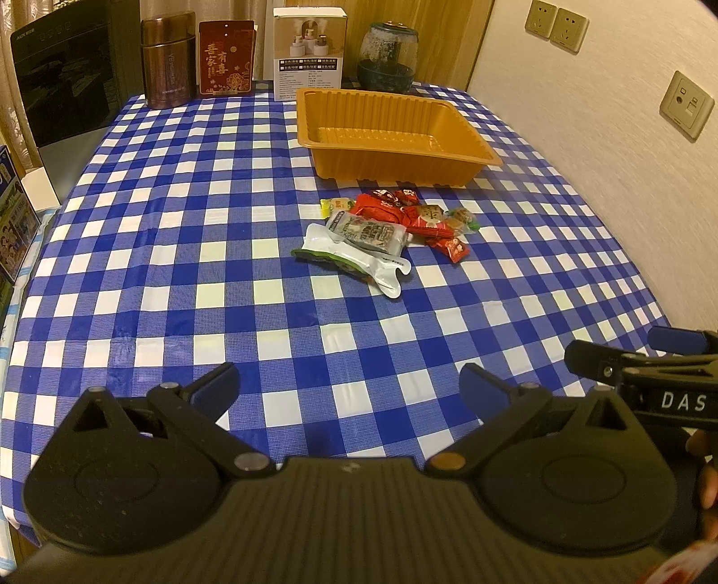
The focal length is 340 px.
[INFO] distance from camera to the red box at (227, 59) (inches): 19.6
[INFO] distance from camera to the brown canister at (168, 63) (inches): 17.7
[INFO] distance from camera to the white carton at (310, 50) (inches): 19.7
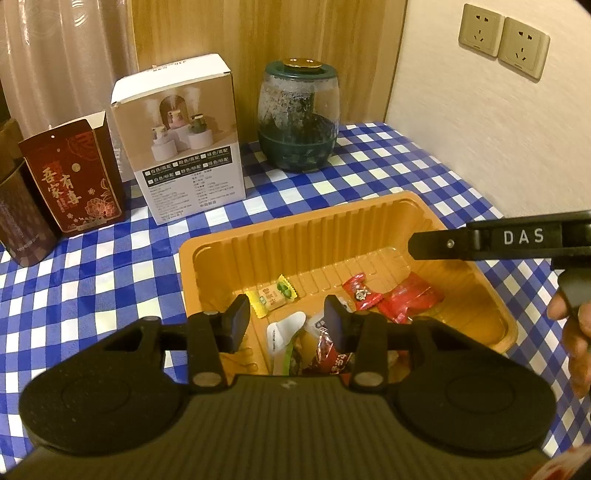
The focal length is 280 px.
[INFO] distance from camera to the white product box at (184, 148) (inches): 11.2
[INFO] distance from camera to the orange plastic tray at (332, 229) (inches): 11.2
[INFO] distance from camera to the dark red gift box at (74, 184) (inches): 10.5
